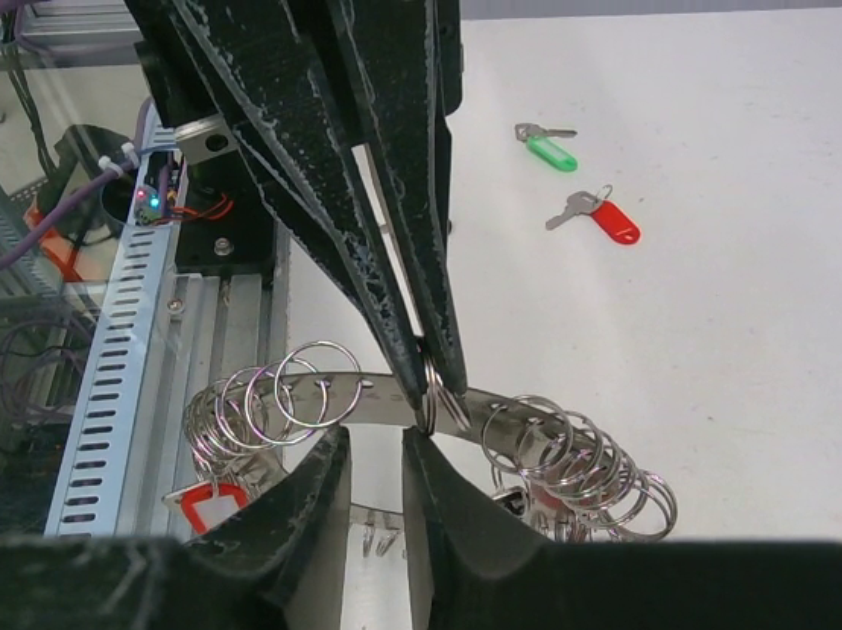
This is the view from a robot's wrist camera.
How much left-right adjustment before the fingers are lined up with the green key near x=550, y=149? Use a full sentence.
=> For the fingers to line up with the green key near x=550, y=149, the hand should shift 140 millimeters to the right.
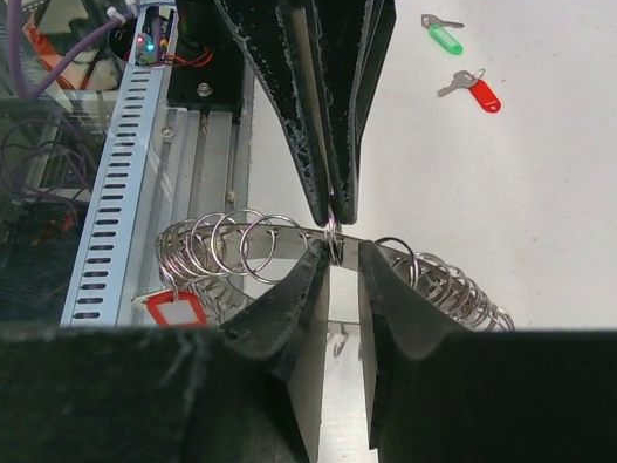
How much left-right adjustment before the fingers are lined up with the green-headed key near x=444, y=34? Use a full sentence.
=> For the fingers to line up with the green-headed key near x=444, y=34, the hand should shift 112 millimeters to the right.
